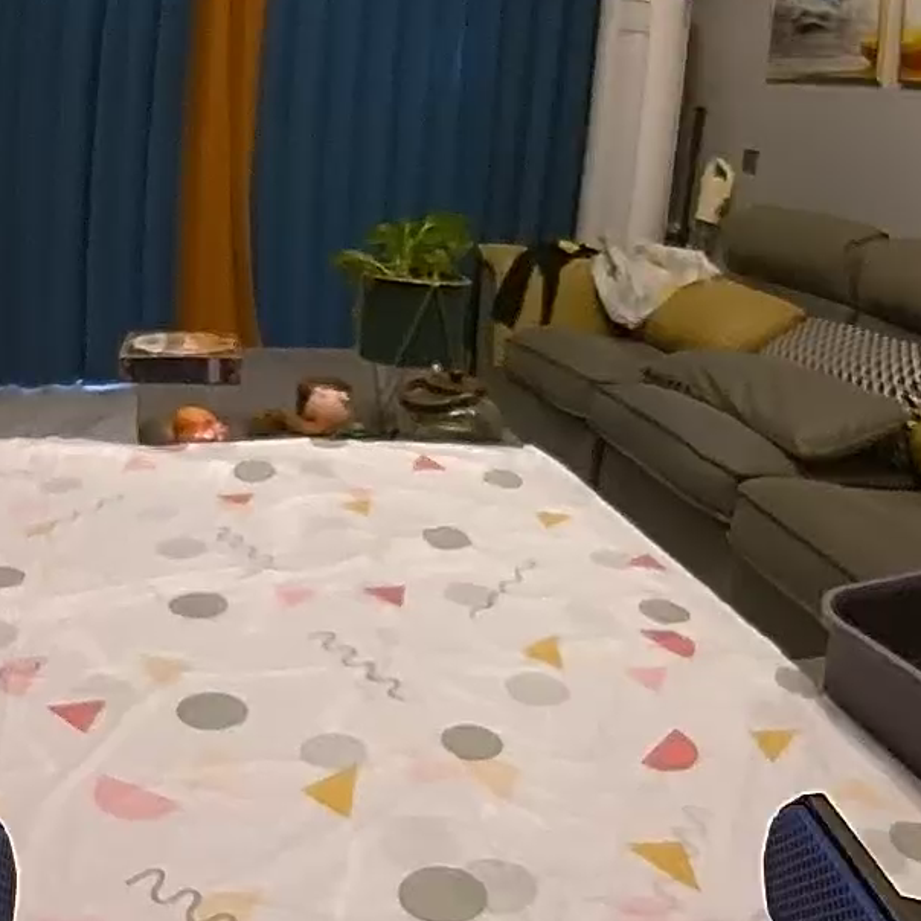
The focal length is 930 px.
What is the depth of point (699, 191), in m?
3.241
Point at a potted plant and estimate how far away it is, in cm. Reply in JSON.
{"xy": [413, 288], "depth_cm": 145.0}
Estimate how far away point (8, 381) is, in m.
3.095
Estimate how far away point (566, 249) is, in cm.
287.6
